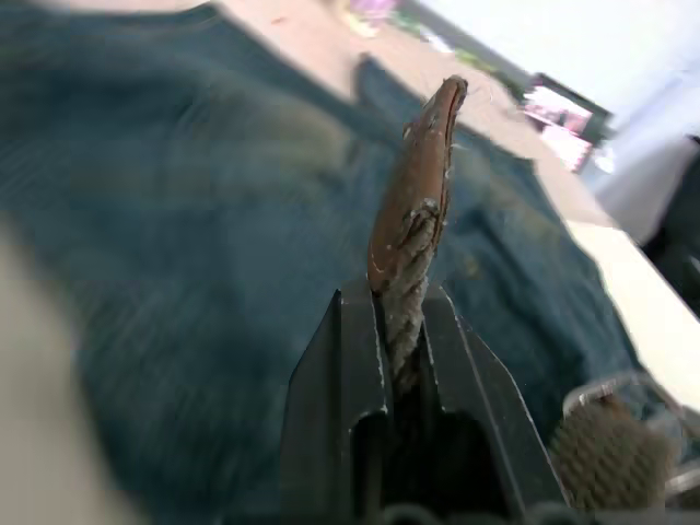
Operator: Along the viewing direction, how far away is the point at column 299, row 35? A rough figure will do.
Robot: 40 cm.
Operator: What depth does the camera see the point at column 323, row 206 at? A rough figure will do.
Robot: 24 cm.
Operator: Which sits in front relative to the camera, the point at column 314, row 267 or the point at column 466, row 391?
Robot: The point at column 466, row 391.
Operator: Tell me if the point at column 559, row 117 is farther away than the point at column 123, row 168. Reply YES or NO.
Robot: YES.
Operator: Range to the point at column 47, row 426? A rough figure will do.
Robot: 12 cm.
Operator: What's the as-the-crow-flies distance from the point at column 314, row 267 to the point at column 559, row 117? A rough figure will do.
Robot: 82 cm.
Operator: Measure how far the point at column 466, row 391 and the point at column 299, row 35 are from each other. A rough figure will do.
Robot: 41 cm.
